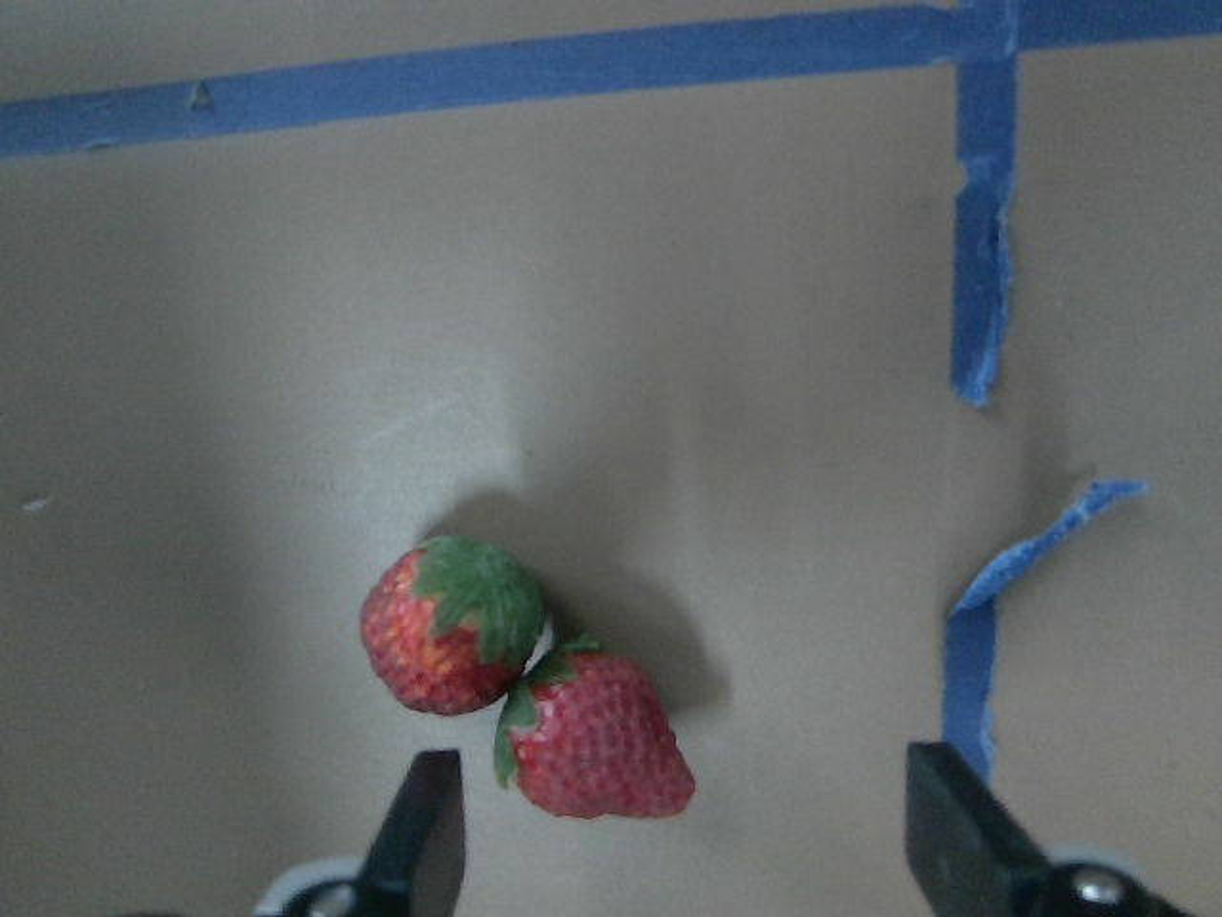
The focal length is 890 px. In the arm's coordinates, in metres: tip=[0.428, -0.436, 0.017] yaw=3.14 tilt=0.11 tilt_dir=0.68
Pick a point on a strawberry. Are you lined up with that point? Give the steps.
Strawberry: pixel (451, 619)
Going straight down, the gripper lands at: (681, 780)
Offset right in the image ≈ -0.038 m
Offset up in the image ≈ 0.033 m
Image right, in the arm's axes = (cos(yaw), sin(yaw)) = (cos(3.14), sin(3.14)) = (-1.000, 0.002)
Image up, in the arm's axes = (-sin(yaw), cos(yaw)) = (-0.002, -1.000)
Move = offset right × image right + offset up × image up = -0.038 × (-1.000, 0.002) + 0.033 × (-0.002, -1.000) = (0.038, -0.033) m
New position = tip + move = (0.428, -0.436) + (0.038, -0.033) = (0.466, -0.469) m
Length of the move = √(0.038² + (-0.033)²) = 0.050 m
Lined up (within 0.02 m)? 0.050 ≥ 0.02, so no
